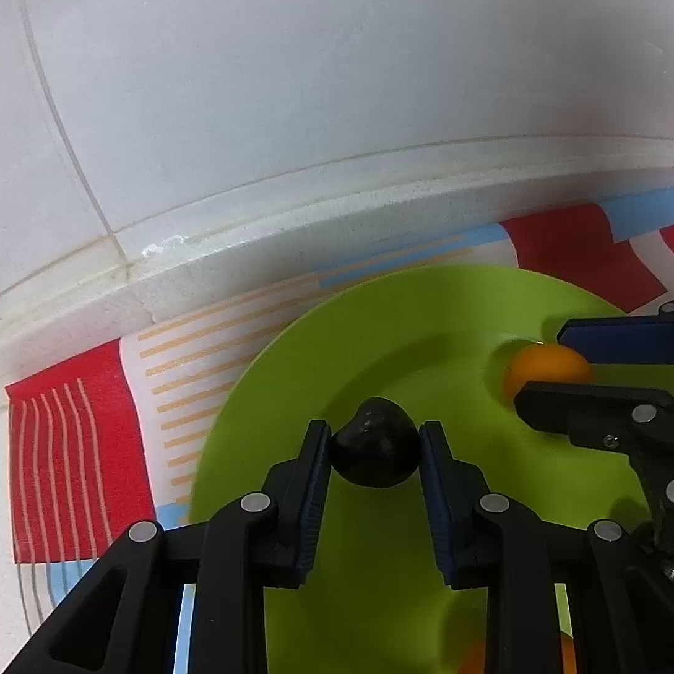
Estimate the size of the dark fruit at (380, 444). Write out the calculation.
Real size ≈ 2.7 cm
Edge pixels: (348, 481), (408, 415)
Size in pixels = √((408 - 348)² + (481 - 415)²) = 89 px
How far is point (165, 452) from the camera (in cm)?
13.7
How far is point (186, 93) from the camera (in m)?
0.10
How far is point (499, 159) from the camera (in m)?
0.18
